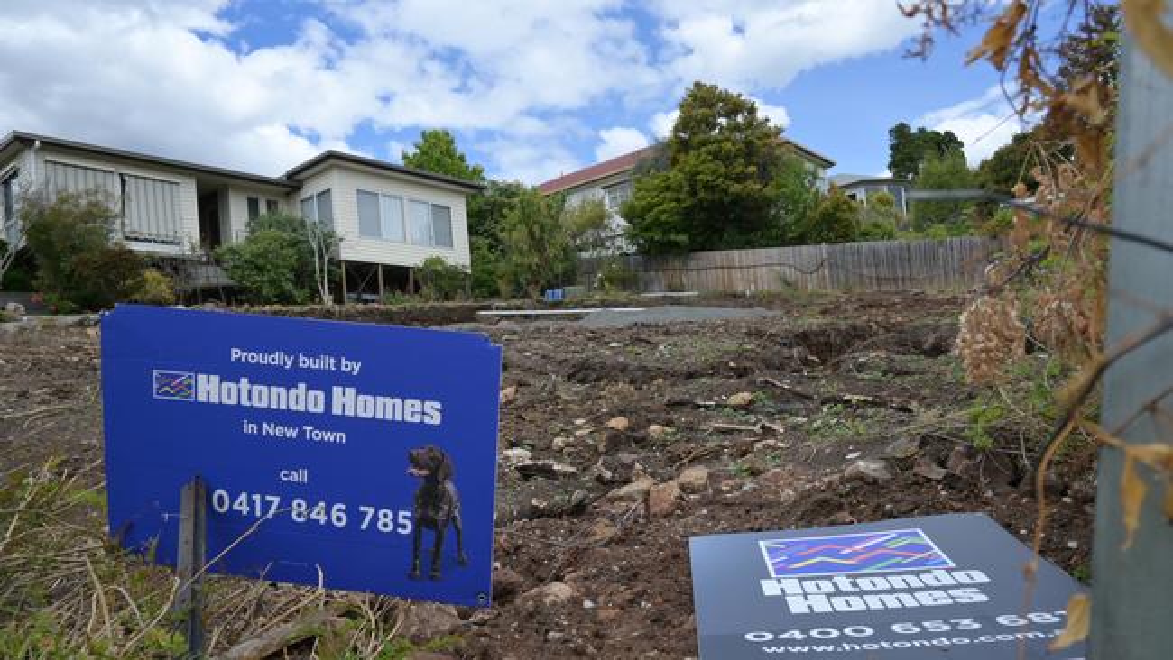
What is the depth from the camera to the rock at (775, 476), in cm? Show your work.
Opposite edges: (757, 478), (792, 476)
Real size parallel to the image plane ~ 14.3 cm
Size in the image = sqrt((792 - 757)**2 + (478 - 476)**2) = 35 px
Focal length ~ 840 px
Depth = focal length * real size / size in the image = 840 * 14.3 / 35 = 343.2 cm
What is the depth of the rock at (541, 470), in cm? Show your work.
Opposite edges: (513, 468), (576, 469)
Real size parallel to the image plane ~ 30.6 cm
Size in the image = sqrt((576 - 513)**2 + (469 - 468)**2) = 63 px
Depth = focal length * real size / size in the image = 840 * 30.6 / 63 = 408.0 cm
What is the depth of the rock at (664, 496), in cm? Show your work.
Opposite edges: (646, 498), (682, 498)
Real size parallel to the image plane ~ 13.7 cm
Size in the image = 682 - 646 = 36 px
Depth = focal length * real size / size in the image = 840 * 13.7 / 36 = 319.7 cm
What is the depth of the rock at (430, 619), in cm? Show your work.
Opposite edges: (400, 621), (461, 621)
Real size parallel to the image plane ~ 15.8 cm
Size in the image = 461 - 400 = 61 px
Depth = focal length * real size / size in the image = 840 * 15.8 / 61 = 217.6 cm
